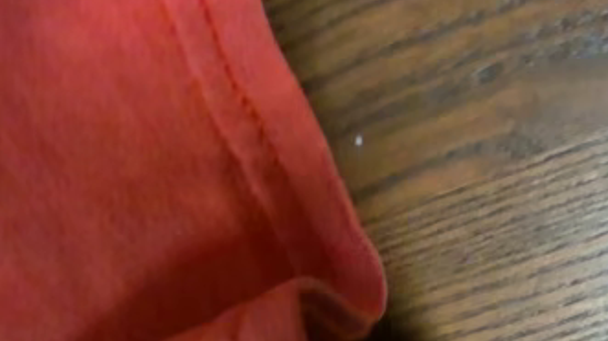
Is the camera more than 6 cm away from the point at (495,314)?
yes
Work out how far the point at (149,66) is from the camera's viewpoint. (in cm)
about 9.4 cm
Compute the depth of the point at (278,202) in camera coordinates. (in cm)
about 9.4 cm
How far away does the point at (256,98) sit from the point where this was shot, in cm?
about 9.1 cm
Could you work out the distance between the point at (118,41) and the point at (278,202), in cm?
about 3.4 cm
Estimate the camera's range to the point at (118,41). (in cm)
about 9.4 cm
